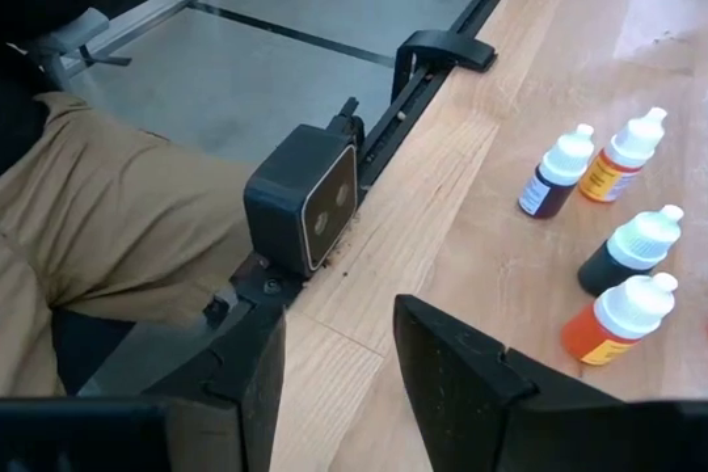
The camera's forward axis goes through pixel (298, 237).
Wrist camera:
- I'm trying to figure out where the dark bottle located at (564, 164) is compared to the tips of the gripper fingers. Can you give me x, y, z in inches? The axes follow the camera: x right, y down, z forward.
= 4.1, -2.0, 2.8
